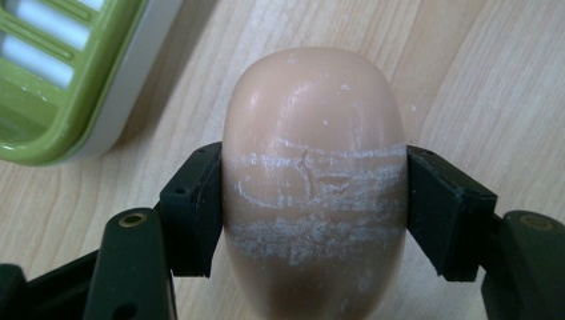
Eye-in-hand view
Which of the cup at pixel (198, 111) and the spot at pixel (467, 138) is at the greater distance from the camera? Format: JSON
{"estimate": null}
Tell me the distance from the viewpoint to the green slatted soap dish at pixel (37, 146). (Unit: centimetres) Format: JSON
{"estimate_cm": 9.0}
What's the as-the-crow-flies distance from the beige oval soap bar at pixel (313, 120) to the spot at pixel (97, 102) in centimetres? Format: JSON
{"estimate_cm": 7.5}
